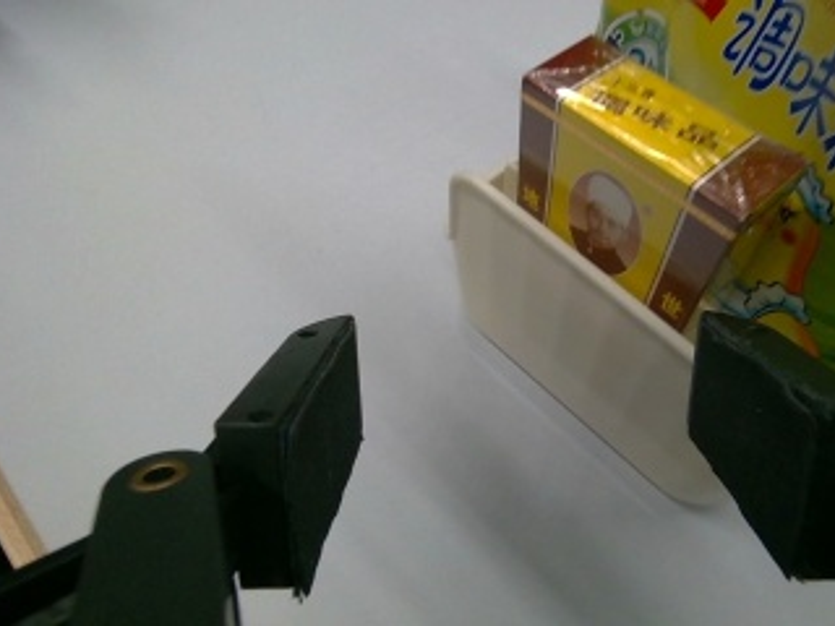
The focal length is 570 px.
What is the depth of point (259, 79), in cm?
33.1
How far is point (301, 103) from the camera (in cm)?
32.1
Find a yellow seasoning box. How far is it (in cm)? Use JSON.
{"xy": [651, 178], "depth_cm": 11.7}
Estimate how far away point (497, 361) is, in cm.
23.4
